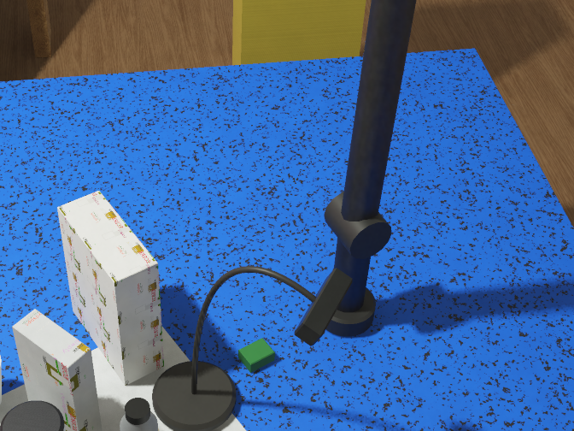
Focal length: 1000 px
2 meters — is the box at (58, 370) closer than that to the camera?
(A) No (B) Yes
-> B
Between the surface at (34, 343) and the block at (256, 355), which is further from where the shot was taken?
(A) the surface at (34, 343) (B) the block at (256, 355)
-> B
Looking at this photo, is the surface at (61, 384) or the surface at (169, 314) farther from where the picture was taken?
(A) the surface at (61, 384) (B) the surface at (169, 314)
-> B
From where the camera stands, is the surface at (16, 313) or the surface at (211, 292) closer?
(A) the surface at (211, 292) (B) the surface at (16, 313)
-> A
